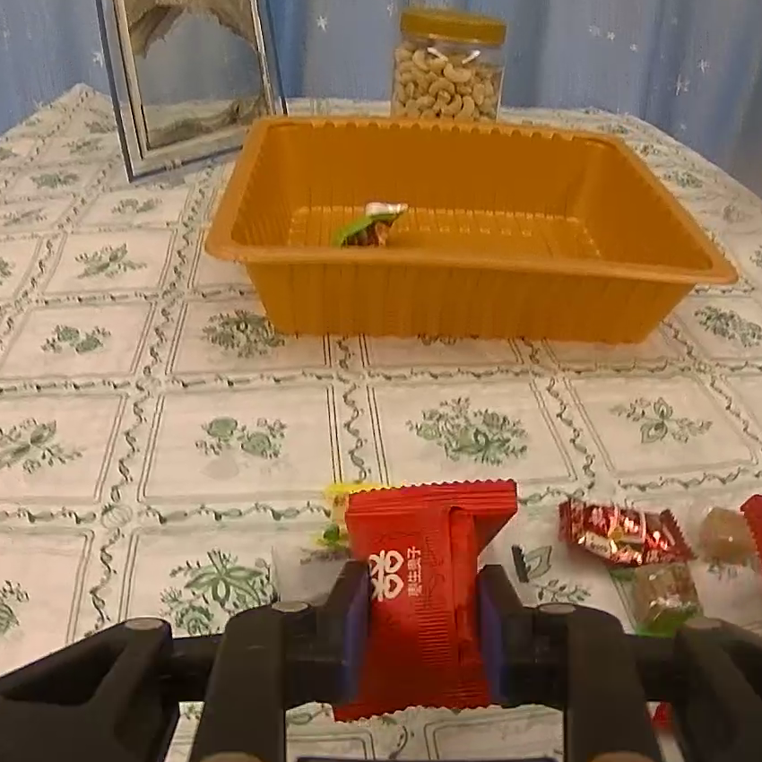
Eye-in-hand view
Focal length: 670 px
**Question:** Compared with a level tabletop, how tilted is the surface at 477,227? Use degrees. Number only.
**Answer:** 4

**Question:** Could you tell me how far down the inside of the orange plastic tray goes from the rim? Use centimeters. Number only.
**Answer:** 6.1

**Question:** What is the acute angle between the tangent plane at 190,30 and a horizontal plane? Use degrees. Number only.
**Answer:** 73

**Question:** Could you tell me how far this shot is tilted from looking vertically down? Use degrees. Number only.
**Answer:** 52

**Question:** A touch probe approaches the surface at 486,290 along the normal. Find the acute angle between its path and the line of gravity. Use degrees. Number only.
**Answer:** 70

